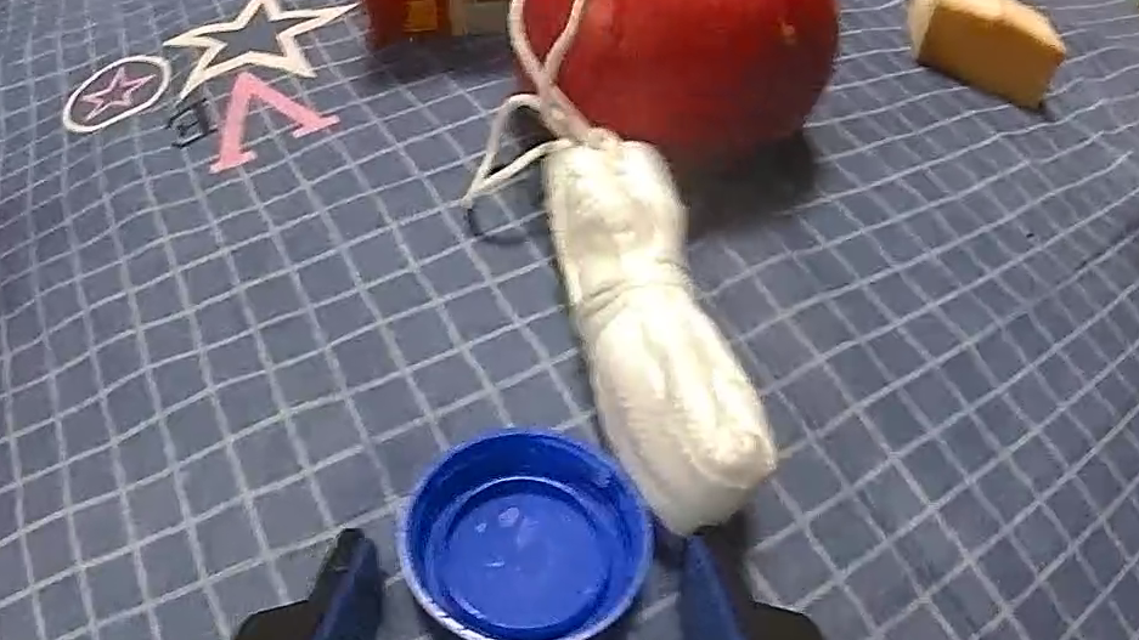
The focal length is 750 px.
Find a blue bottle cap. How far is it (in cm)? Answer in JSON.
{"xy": [528, 555], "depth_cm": 12.3}
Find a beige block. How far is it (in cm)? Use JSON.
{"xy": [987, 39], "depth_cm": 20.8}
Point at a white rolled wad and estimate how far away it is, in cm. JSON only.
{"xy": [653, 330], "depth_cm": 13.1}
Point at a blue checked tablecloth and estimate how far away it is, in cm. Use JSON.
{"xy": [167, 379], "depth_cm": 15.0}
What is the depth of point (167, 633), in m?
0.117
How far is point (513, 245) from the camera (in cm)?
17.0
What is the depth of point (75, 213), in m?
0.182
